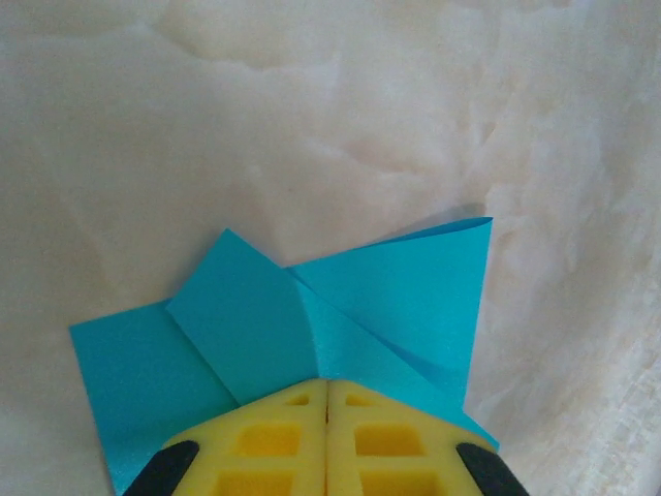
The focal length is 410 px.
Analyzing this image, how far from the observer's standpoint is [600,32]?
0.114 meters

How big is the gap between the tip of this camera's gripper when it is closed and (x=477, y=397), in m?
0.072

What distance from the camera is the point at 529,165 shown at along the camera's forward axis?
0.374 ft

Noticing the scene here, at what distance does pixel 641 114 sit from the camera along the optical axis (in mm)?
145

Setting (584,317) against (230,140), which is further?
(584,317)

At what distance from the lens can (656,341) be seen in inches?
10.26

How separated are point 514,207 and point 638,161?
0.082 metres

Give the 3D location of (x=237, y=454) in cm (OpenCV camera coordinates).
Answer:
(-1.4, 3.3, 6.5)

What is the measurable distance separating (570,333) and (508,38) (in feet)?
0.427

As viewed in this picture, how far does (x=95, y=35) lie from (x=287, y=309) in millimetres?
53

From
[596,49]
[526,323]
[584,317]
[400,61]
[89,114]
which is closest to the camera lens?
[89,114]

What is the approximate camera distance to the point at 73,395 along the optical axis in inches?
2.45

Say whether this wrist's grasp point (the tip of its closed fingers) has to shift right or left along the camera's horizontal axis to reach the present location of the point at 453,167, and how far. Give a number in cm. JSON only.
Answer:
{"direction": "right", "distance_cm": 3.0}

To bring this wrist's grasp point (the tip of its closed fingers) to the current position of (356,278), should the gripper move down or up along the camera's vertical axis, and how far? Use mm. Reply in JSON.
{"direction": "up", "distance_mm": 28}

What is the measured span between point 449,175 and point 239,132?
53 millimetres

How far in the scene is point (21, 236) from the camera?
0.052 metres

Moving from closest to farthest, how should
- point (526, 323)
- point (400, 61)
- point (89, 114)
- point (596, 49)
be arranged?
1. point (89, 114)
2. point (400, 61)
3. point (596, 49)
4. point (526, 323)

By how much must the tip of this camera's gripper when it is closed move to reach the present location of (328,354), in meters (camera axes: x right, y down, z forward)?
(0.000, -0.012, -0.004)

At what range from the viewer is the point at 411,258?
0.309 feet

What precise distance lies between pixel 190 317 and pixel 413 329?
5.7cm

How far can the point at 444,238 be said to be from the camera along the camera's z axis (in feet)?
0.320

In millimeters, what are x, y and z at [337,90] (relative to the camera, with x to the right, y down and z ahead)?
(2, -29, 72)

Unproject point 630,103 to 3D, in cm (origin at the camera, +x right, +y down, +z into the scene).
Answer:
(10.5, -5.1, 13.8)

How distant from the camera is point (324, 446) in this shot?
0.062 metres

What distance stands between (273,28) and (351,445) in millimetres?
66

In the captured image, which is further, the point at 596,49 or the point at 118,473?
the point at 596,49

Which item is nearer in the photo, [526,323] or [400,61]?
[400,61]
